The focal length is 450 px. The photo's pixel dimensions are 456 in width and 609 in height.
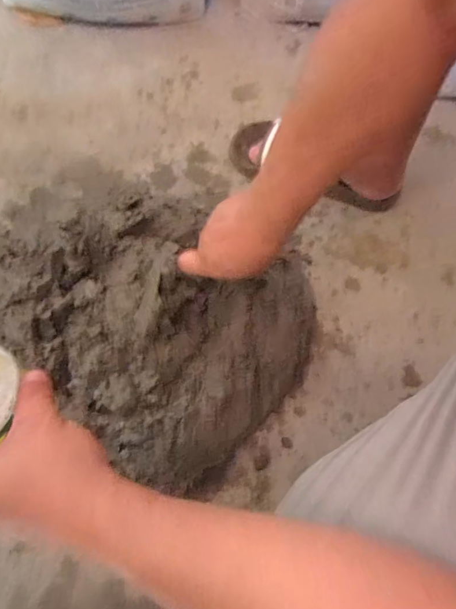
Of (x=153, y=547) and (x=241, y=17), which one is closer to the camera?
(x=153, y=547)

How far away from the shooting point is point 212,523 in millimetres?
241

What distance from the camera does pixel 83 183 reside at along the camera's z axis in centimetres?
71.6

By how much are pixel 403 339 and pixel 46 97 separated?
69.0cm

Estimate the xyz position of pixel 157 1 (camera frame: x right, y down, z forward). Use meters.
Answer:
(-0.120, -0.511, 0.791)

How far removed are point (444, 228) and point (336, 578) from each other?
621mm

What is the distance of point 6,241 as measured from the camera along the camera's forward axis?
0.608m

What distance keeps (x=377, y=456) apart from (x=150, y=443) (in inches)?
11.34

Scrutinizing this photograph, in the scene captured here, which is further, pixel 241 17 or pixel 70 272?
pixel 241 17

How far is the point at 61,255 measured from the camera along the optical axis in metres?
0.613

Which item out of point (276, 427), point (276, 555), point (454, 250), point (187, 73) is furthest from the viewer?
point (187, 73)

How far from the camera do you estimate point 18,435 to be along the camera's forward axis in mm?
277

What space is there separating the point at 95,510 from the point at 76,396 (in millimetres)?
317

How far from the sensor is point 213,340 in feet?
1.906

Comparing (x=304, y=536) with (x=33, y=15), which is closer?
(x=304, y=536)

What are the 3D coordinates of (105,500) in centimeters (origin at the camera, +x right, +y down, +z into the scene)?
(-7.1, 11.4, 25.0)

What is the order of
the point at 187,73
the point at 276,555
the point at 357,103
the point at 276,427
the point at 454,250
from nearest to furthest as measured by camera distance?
the point at 276,555, the point at 357,103, the point at 276,427, the point at 454,250, the point at 187,73

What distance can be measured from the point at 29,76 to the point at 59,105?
93 mm

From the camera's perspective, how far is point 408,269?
68.5 cm

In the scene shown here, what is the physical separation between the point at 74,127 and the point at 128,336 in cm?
38.0

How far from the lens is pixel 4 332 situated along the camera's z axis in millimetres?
568

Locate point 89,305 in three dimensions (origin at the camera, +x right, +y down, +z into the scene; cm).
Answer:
(-18.7, 0.2, 59.9)

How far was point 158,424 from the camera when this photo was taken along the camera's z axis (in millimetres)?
520
